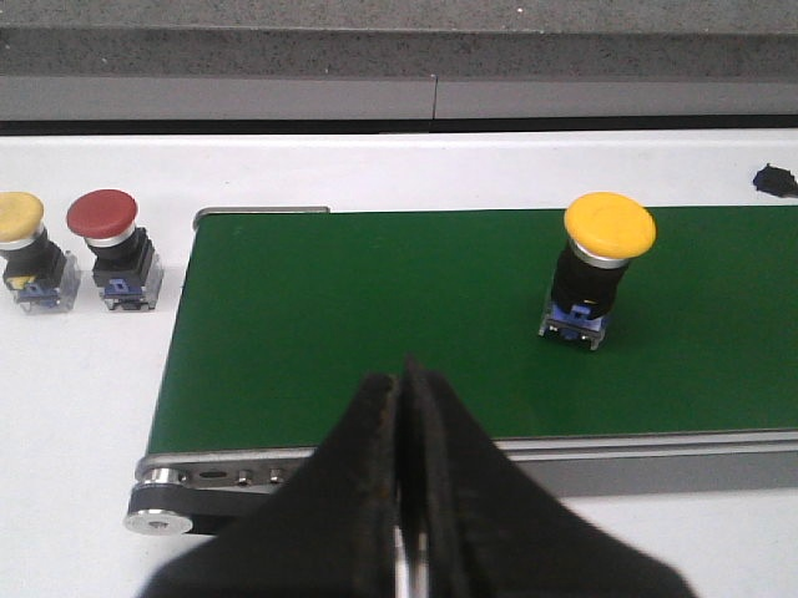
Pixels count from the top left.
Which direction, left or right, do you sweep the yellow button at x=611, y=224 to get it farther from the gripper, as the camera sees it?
Right
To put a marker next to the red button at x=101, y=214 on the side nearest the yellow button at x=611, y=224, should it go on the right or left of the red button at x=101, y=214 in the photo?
Right
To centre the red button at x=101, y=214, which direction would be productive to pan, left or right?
Left
